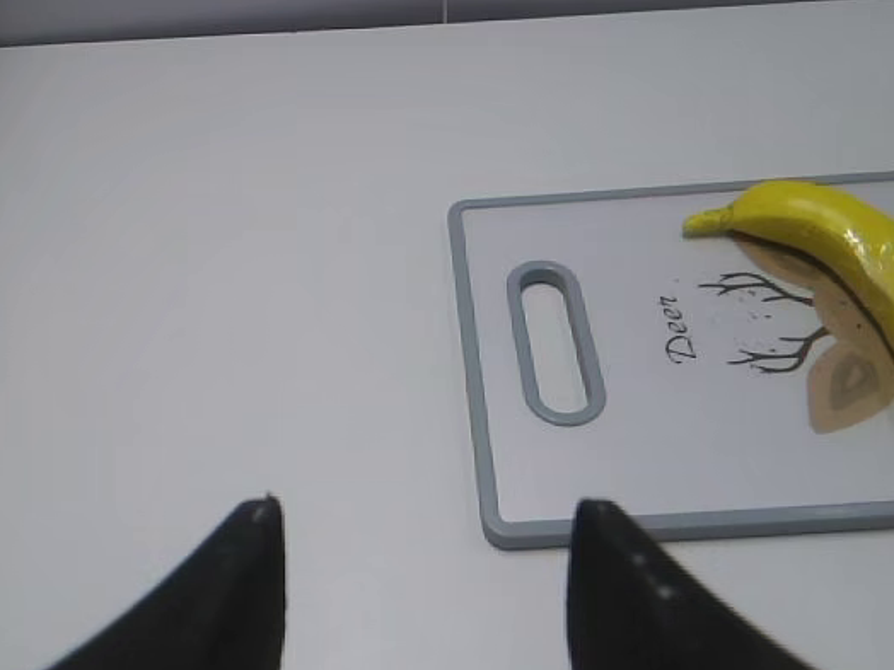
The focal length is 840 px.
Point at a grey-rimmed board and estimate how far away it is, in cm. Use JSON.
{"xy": [611, 263], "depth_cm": 48.0}
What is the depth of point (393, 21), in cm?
67.0
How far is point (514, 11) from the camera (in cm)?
66.3
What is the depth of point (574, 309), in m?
0.458
